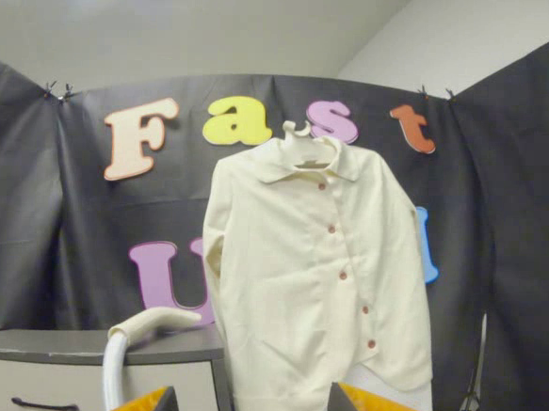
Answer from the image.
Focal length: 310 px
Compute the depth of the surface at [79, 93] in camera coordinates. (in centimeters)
around 92.9 cm

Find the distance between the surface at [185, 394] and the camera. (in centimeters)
around 27.5 cm

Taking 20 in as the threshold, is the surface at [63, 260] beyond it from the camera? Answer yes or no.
yes

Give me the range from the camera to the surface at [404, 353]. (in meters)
around 0.464 m

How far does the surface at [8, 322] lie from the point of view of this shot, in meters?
around 0.481 m

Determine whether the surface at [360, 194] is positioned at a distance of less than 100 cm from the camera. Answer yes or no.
yes

